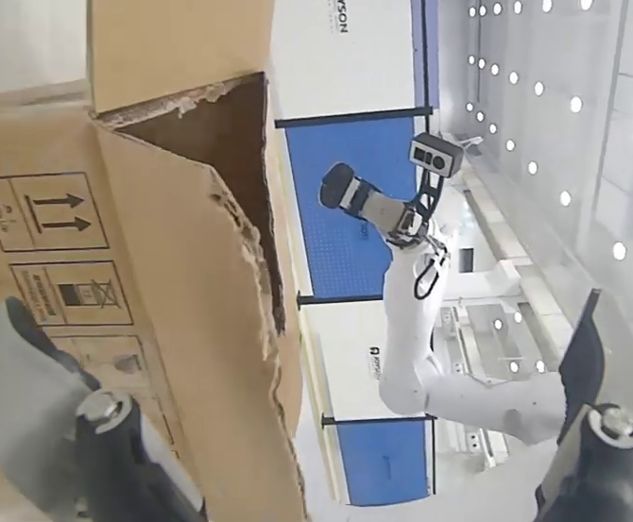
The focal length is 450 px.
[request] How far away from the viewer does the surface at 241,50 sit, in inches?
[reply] Approximately 13.3 in.
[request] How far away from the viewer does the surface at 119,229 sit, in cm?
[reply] Approximately 20.2 cm.
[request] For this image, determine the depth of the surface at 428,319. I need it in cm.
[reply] Approximately 70.4 cm.
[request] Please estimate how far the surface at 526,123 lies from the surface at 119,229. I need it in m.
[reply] Approximately 8.045 m.
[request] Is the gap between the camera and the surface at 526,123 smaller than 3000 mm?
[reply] Nope.
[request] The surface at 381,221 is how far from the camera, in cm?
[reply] Approximately 57.8 cm.
